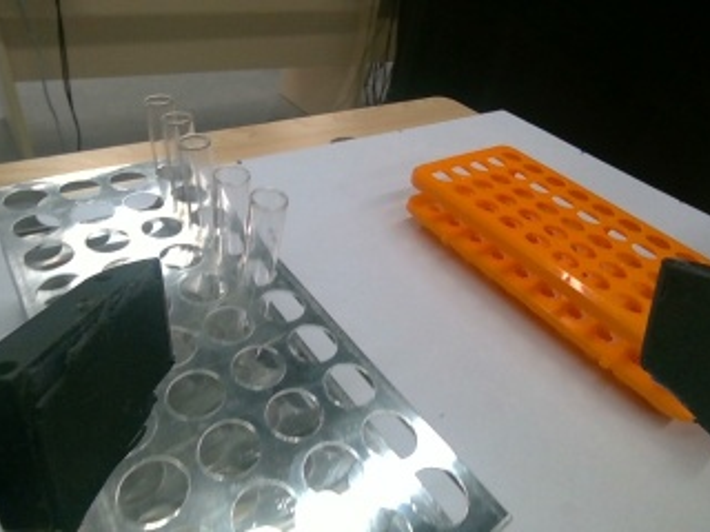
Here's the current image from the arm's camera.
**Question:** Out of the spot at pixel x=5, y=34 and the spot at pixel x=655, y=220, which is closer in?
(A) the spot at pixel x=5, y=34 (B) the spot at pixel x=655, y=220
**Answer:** B

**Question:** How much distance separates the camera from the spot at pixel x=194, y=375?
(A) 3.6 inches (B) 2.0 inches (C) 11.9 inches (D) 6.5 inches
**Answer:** D

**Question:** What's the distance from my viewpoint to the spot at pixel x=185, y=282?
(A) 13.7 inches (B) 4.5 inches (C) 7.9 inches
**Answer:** C

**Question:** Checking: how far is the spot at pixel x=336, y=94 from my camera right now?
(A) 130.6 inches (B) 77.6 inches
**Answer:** B

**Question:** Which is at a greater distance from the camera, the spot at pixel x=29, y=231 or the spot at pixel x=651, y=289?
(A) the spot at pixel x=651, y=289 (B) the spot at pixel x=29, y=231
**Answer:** A

